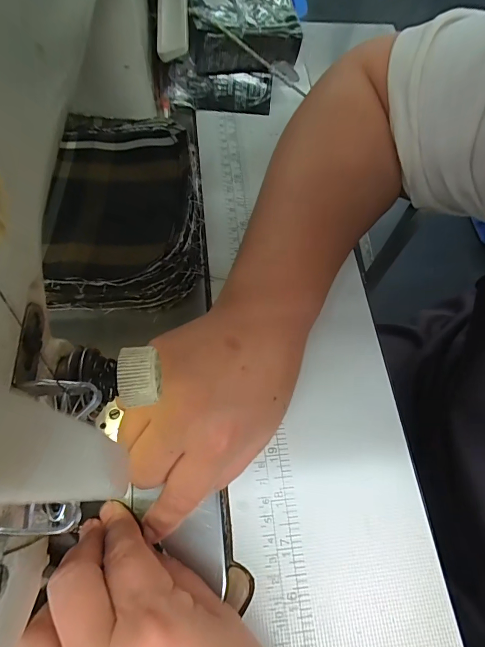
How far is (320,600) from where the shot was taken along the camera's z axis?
0.207 m

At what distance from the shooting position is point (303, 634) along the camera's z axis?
7.87 inches

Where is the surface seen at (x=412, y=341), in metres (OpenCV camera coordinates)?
(0.200, 0.021, 0.441)

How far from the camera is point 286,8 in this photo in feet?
1.018

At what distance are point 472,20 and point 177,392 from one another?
0.305 metres

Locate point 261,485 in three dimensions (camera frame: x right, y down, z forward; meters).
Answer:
(0.012, 0.099, 0.229)

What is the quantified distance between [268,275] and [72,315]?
148mm

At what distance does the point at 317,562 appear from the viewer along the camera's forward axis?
215 millimetres

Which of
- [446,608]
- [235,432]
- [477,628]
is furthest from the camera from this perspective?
[477,628]

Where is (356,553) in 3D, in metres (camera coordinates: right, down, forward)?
(0.066, 0.134, 0.219)

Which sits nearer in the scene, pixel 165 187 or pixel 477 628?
pixel 165 187

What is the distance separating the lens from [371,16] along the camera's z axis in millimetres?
754

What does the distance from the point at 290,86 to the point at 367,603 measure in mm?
394

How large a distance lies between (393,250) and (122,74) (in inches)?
28.86

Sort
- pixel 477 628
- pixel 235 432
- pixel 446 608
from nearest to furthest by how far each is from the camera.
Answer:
pixel 235 432 < pixel 446 608 < pixel 477 628

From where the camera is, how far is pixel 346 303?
0.934ft

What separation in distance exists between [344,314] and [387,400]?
6.9cm

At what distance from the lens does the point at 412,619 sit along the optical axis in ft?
0.674

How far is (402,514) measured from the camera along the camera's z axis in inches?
8.94

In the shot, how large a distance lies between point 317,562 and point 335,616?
0.026m

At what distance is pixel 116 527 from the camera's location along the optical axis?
0.191m

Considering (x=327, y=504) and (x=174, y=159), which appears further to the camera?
(x=174, y=159)

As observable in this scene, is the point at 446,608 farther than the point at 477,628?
No
